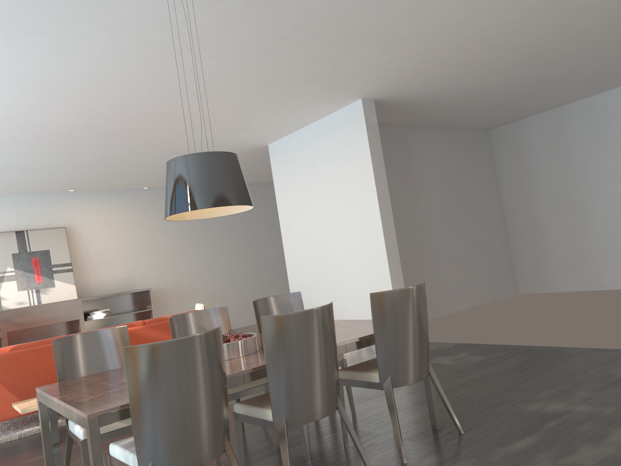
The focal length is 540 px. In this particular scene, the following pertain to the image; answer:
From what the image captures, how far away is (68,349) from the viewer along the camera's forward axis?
137 inches

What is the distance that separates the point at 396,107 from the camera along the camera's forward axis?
7524 mm

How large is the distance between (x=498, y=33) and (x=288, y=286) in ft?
27.6

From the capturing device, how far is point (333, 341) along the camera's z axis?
2.91 metres

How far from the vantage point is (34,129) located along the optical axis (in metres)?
6.08

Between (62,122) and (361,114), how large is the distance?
11.6ft

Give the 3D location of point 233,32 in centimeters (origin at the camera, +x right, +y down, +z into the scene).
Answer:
(-63, -160, 440)

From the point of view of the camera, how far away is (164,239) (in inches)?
434

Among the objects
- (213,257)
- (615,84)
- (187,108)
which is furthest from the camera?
(213,257)

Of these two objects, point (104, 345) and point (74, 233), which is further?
point (74, 233)

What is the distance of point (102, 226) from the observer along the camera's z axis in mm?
10326

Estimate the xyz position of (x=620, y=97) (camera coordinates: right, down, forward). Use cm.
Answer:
(484, -204, 838)

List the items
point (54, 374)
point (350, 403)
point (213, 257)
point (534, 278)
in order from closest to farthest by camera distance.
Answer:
point (350, 403) < point (54, 374) < point (534, 278) < point (213, 257)

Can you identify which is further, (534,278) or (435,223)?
(534,278)

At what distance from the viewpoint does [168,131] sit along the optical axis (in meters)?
7.02

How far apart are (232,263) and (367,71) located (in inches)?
273

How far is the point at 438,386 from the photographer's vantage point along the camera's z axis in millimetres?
3400

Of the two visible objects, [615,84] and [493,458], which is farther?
[615,84]

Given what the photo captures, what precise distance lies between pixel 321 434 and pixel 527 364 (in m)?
2.14

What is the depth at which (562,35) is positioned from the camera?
5666 mm

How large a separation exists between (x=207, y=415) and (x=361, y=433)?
158cm

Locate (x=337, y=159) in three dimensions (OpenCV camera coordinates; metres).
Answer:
(0.37, -0.93, 7.32)

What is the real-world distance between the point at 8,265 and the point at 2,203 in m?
1.13
